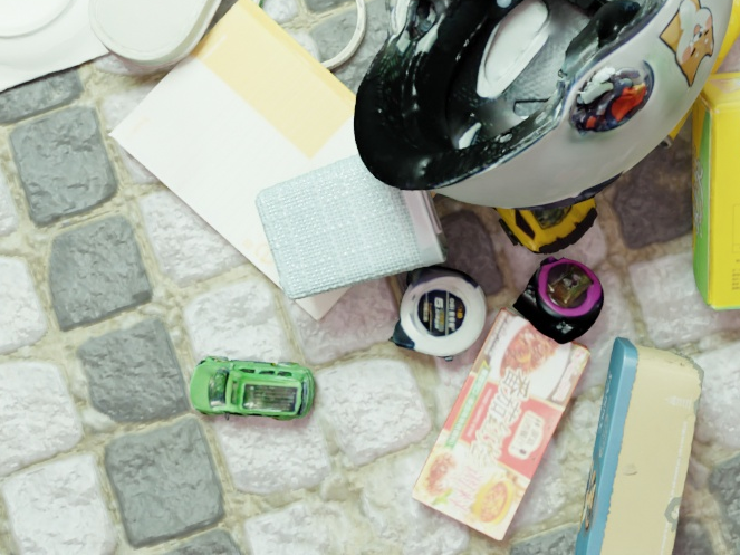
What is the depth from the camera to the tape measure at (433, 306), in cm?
75.5
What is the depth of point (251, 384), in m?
0.732
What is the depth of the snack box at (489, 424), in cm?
75.4
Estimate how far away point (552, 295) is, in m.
0.724
